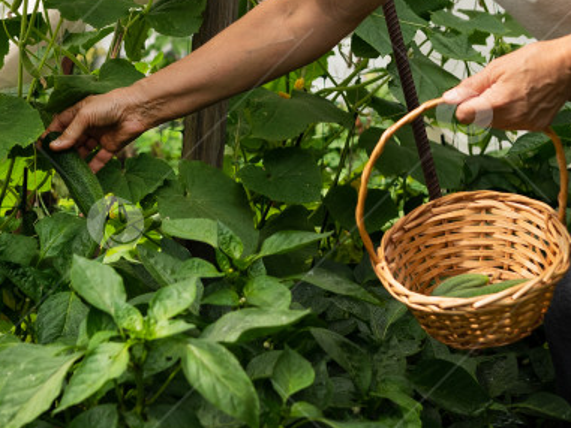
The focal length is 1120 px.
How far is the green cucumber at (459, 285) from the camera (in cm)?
158.4
